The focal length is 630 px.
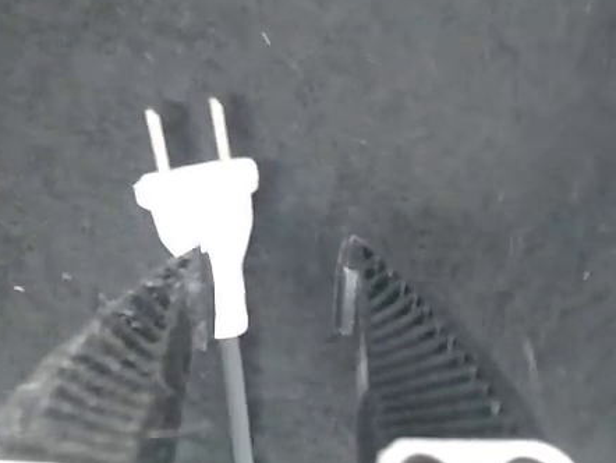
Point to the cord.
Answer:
(237, 417)

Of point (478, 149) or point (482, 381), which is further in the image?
point (478, 149)

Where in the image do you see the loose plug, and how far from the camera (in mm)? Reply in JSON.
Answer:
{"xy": [202, 207], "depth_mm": 128}

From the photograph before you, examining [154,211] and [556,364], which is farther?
[556,364]

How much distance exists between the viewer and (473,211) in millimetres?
146

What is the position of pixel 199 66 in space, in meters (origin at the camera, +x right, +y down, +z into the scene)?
(-0.022, -0.034, 0.128)

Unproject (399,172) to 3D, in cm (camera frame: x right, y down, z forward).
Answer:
(2.0, -1.3, 14.1)

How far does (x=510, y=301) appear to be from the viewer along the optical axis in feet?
0.51

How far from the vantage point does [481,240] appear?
0.487ft

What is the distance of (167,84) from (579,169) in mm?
93

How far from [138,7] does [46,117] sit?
3.0 centimetres

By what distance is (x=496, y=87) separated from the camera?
13.7cm

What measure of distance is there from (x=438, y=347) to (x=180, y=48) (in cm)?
7.7

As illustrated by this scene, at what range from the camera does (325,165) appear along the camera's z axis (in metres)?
0.14

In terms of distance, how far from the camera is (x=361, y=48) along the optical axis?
0.13 meters

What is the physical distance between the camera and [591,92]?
0.14 m

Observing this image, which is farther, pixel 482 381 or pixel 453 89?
pixel 453 89

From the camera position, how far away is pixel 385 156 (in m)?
0.14
